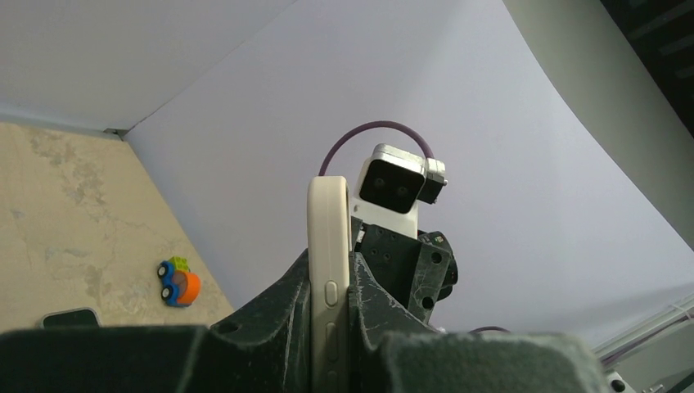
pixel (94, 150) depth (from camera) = 73.4 cm
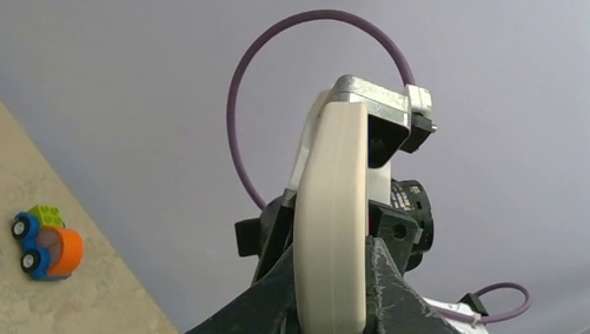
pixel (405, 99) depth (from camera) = 25.7 cm
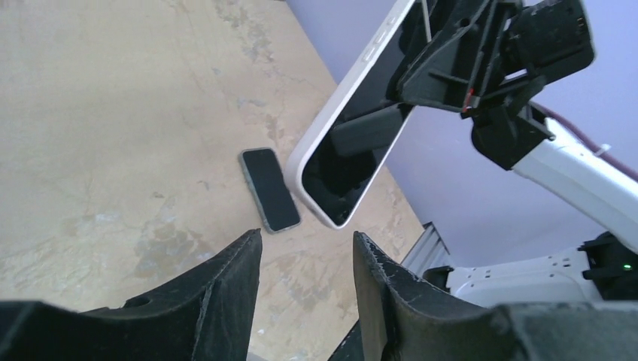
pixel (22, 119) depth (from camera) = 37.1 cm
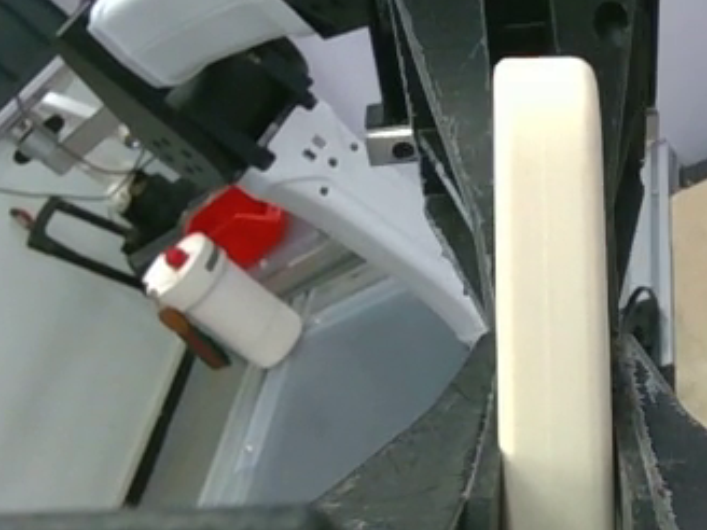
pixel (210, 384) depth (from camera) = 325.4 cm
